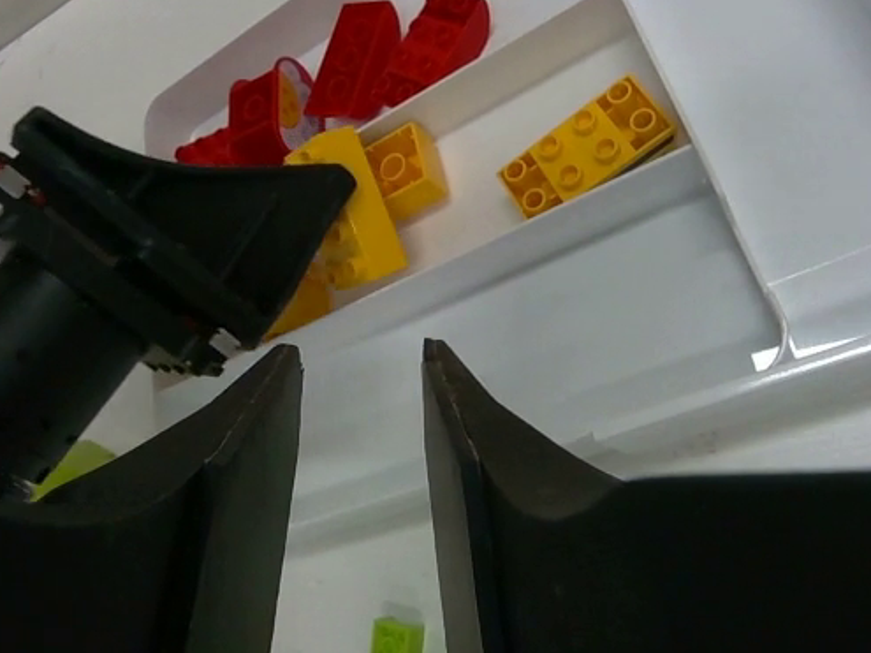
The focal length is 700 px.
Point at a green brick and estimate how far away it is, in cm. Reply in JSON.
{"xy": [395, 641], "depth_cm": 25.9}
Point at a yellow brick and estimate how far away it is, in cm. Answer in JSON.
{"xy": [403, 157], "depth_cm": 30.6}
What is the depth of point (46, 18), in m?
0.618
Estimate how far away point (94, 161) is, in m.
0.213
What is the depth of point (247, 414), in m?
0.101
